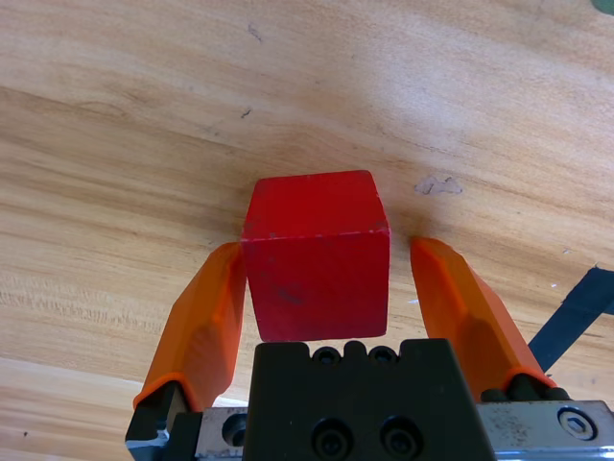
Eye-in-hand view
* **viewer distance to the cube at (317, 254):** 4.0 in
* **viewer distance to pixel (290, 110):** 4.8 in
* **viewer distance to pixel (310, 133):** 4.9 in
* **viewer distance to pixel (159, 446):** 3.0 in
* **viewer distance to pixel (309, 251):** 3.9 in
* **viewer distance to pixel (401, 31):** 4.3 in
